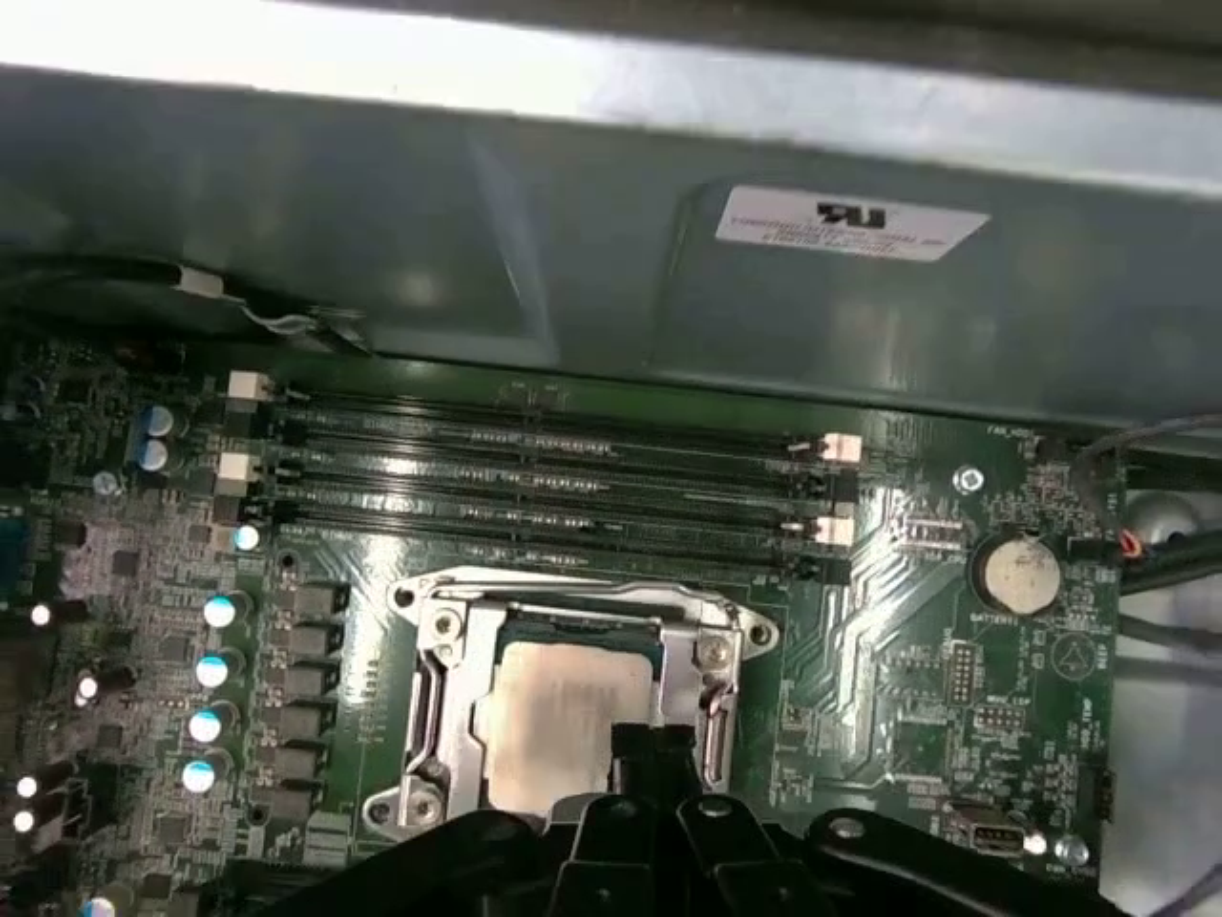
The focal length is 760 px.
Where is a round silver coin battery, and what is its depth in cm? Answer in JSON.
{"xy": [1012, 566], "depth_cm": 19.6}
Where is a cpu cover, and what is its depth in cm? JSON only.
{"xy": [711, 673], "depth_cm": 19.3}
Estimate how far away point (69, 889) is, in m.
0.192
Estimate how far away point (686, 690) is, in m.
0.191
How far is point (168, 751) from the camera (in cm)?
19.5
